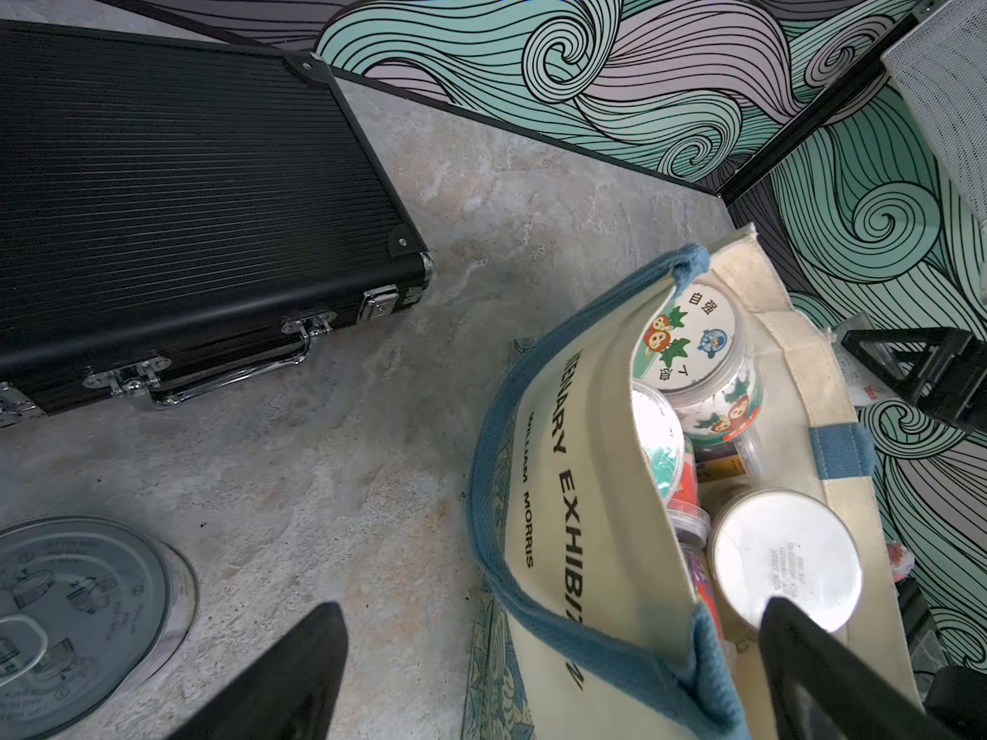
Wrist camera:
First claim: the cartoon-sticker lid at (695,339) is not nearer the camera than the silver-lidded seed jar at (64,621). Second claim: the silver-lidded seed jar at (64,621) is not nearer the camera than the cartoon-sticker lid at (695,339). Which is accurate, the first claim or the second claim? the first claim
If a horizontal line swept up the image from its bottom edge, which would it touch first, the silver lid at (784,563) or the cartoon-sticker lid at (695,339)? the silver lid
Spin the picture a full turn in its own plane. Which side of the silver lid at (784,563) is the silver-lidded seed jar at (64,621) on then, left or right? left
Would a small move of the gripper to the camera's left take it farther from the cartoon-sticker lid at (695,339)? yes
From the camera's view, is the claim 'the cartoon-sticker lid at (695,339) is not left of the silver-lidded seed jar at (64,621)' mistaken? no
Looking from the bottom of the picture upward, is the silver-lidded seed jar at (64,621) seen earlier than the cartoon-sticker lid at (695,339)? yes
